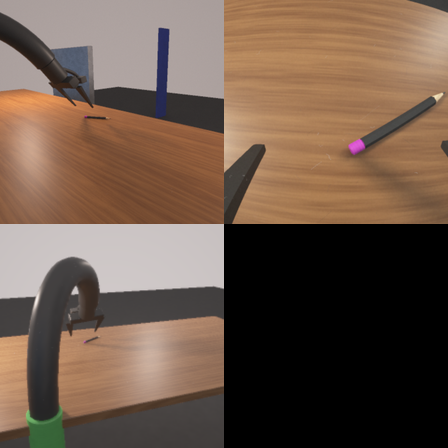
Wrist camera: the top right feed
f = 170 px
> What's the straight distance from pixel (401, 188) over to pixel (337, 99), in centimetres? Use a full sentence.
distance from pixel (401, 188) to pixel (337, 99) is roughly 9.4 cm
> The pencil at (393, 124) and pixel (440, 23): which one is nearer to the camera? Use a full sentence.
Of the pencil at (393, 124) and pixel (440, 23), nearest the camera position is the pencil at (393, 124).
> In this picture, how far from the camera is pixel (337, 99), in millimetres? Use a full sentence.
Seen from the camera, pixel (337, 99) lies at a depth of 144 mm.
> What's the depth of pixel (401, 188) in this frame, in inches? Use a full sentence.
From the viewpoint of this photo, pixel (401, 188) is 5.1 in away.
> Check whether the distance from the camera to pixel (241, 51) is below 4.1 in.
no
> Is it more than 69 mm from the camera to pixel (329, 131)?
yes
